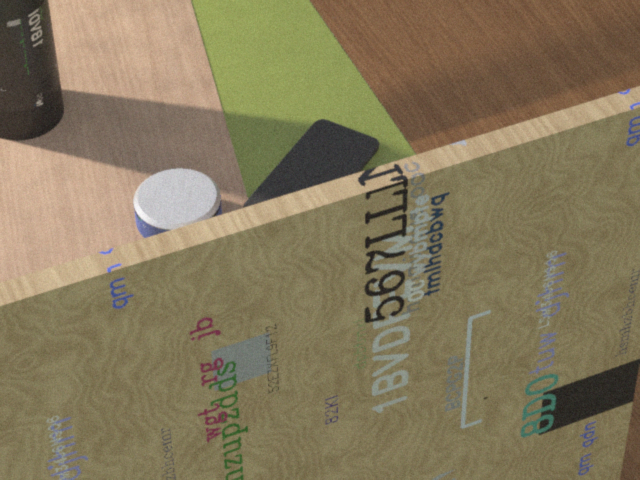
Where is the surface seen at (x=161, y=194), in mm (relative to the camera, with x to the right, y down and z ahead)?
(-154, -44, 1781)

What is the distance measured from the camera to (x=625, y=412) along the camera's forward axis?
5.192 ft

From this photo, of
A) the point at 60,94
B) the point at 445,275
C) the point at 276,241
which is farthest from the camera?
the point at 60,94

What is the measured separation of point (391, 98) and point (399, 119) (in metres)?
0.052

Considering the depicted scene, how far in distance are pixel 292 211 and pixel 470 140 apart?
0.143m

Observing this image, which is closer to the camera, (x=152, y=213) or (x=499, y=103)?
(x=152, y=213)

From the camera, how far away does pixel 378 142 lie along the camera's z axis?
1.871 m

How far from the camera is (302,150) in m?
1.863

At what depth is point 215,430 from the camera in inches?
53.76

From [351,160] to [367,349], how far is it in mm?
504

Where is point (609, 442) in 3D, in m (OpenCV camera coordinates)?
(0.254, 0.178, 1.605)

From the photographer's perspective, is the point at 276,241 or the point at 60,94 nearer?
the point at 276,241

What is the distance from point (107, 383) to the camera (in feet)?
4.200

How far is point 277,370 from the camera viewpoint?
1348 millimetres

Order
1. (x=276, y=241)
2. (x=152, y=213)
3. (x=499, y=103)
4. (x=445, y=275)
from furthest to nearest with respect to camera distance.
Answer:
(x=499, y=103), (x=152, y=213), (x=445, y=275), (x=276, y=241)

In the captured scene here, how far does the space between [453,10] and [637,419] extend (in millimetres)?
903

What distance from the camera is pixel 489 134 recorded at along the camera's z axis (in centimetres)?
129.6

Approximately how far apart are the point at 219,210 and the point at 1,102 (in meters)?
0.261

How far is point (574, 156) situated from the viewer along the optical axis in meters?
1.322

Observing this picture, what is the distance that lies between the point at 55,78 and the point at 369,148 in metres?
0.329

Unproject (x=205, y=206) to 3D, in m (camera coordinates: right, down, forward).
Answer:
(-0.111, -0.032, 1.769)

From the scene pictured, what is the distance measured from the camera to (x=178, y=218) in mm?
1758
